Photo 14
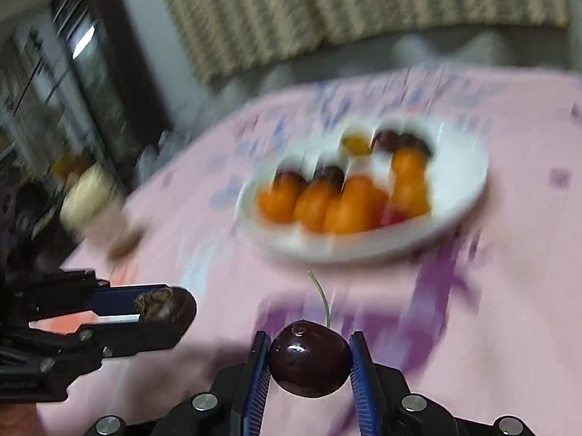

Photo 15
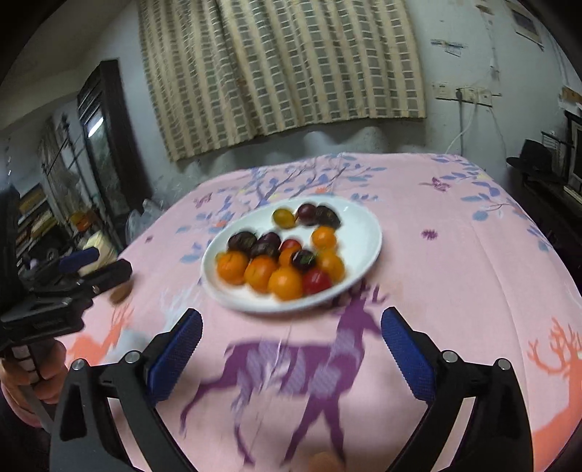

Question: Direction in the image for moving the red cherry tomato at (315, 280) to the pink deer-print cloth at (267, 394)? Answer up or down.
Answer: down

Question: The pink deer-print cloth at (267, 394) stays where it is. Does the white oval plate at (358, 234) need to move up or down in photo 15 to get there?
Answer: down

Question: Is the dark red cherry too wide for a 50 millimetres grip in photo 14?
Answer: No.

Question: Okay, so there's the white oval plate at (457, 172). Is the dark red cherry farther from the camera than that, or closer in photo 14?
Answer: closer

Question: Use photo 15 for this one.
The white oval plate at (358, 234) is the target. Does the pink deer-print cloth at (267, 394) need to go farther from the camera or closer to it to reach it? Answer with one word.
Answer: farther

